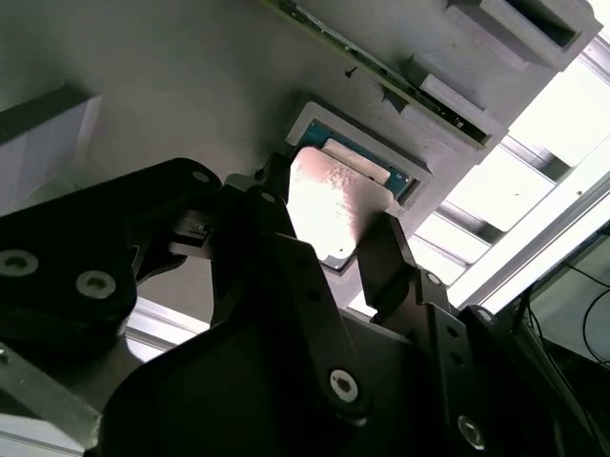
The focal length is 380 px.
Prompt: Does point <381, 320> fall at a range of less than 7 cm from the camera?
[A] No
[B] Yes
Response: A

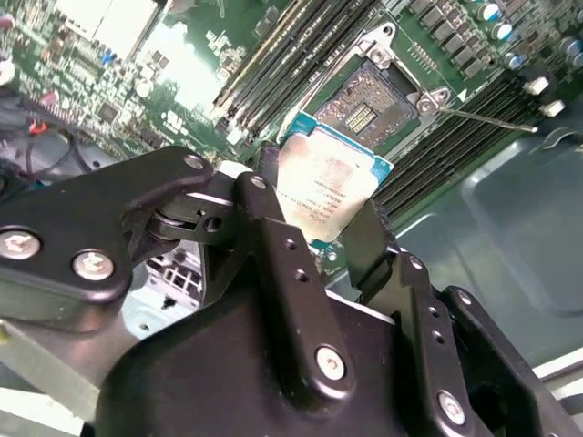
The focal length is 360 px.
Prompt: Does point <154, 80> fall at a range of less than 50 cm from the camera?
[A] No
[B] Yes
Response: B

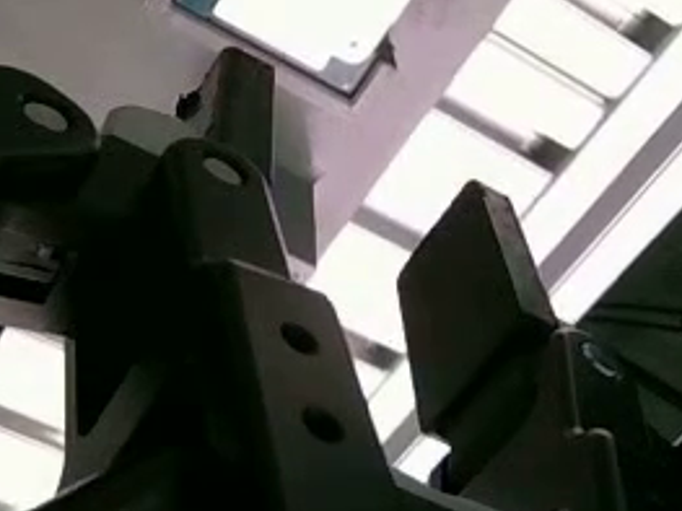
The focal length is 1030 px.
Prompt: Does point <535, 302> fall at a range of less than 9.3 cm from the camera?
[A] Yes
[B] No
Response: B

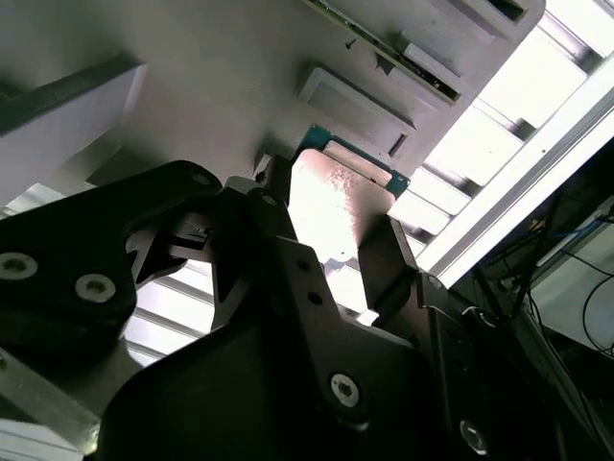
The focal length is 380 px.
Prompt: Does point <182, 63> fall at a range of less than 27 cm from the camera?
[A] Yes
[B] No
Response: A

